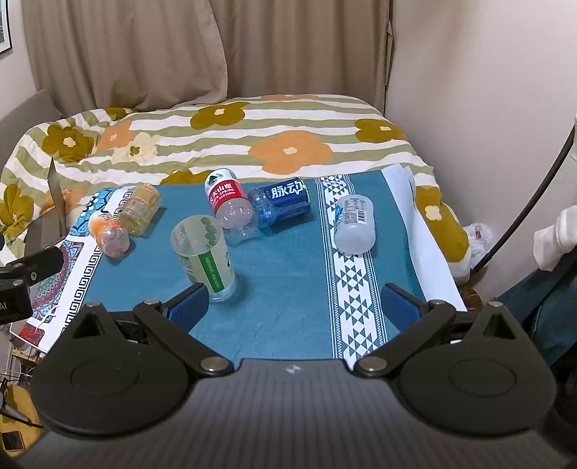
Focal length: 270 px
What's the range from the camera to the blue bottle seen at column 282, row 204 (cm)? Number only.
40.6

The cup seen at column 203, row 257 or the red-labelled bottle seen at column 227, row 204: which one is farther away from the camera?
red-labelled bottle

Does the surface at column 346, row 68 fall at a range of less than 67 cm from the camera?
nope

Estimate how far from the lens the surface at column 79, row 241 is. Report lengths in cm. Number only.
41.5

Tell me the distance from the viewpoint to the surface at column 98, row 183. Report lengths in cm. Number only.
86.3

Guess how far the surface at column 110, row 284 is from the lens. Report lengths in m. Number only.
0.356

